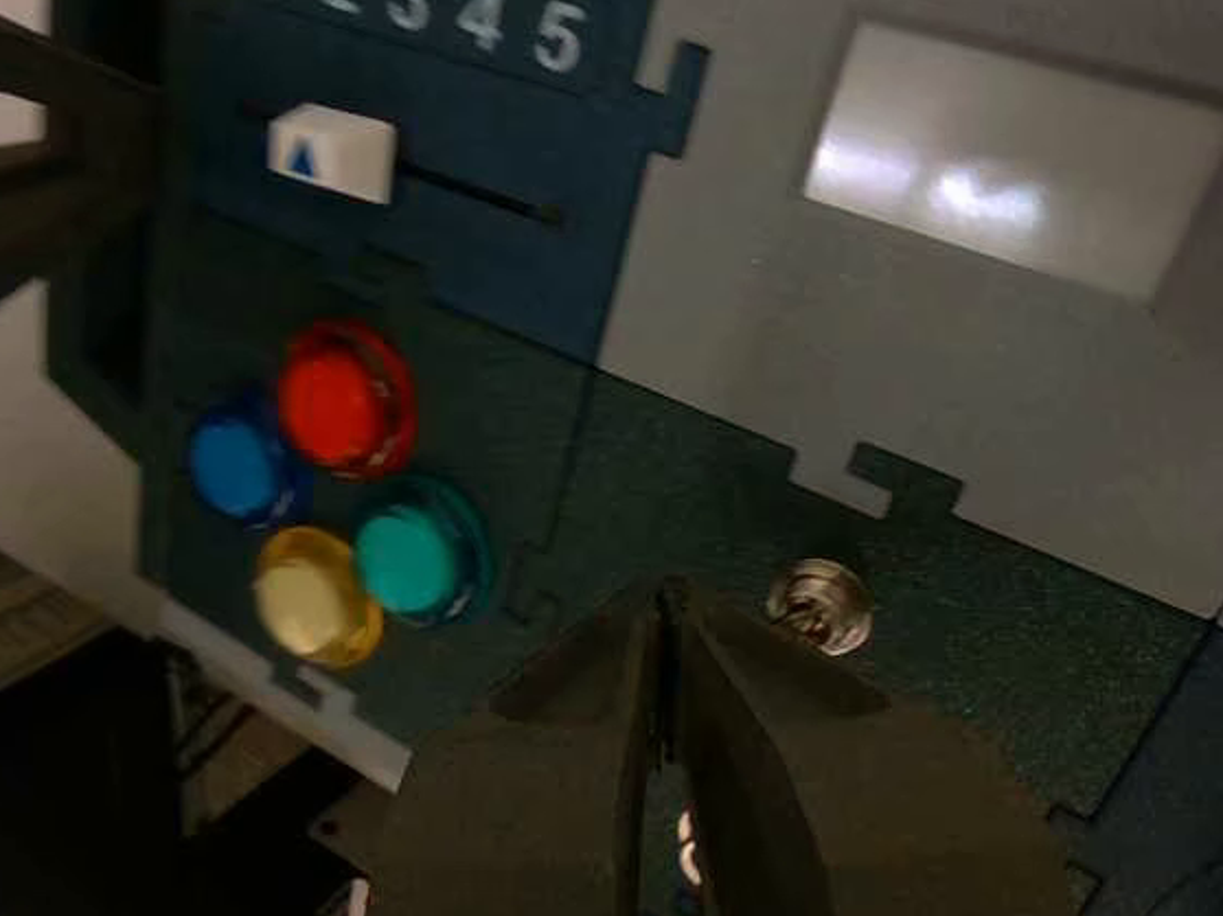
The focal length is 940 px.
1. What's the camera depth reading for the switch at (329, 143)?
6.4 inches.
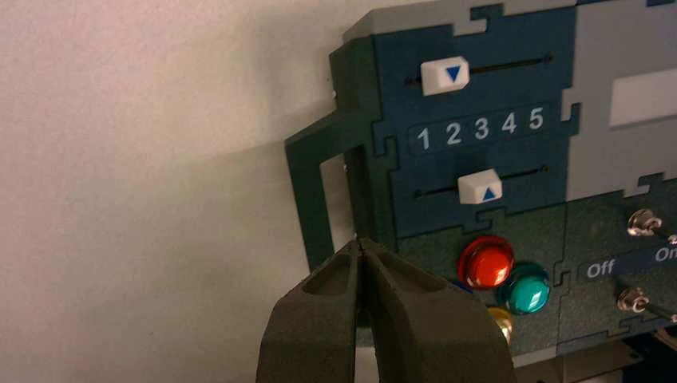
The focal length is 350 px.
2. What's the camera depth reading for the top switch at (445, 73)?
6.0 inches.
